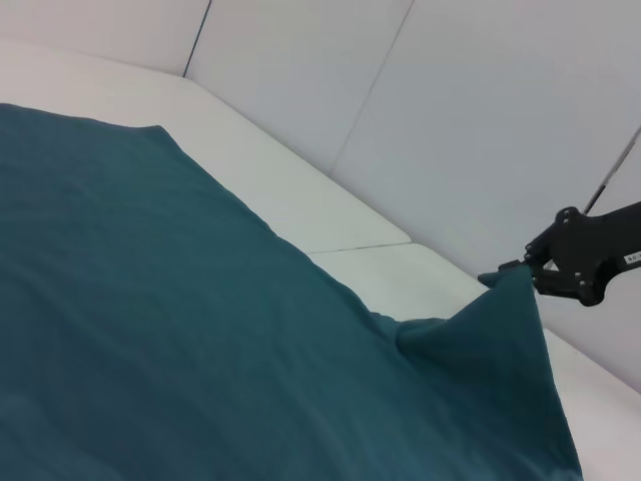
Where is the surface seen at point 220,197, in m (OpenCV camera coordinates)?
(-0.112, -0.056, 0.730)

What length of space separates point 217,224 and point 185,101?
0.46 meters

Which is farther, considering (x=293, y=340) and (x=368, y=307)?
(x=368, y=307)

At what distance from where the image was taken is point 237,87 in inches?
44.57

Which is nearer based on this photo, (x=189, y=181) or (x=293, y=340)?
(x=293, y=340)

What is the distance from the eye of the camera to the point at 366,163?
3.267ft

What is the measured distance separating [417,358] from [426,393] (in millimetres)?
44

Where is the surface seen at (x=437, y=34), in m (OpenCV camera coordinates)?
(0.182, -0.310, 0.907)

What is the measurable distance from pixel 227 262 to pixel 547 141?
0.49 metres

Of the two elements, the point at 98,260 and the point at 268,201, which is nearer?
the point at 98,260

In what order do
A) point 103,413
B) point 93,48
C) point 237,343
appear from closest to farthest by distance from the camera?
1. point 103,413
2. point 237,343
3. point 93,48

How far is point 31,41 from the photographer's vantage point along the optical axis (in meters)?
0.93

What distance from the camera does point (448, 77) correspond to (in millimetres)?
902

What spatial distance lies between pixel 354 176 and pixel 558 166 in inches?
12.66

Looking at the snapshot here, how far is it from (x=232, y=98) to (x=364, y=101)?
283 millimetres

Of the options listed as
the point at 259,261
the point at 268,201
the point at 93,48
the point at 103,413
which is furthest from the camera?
the point at 93,48

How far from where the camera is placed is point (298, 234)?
745 millimetres

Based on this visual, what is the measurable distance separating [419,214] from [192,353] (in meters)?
0.58

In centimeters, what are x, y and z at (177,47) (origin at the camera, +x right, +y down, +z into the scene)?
(-25.1, -36.3, 113.3)

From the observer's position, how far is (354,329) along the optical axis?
1.911 ft

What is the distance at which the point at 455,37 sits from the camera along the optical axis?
2.924ft

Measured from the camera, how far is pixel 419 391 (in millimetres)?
527

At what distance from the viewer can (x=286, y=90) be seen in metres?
1.07
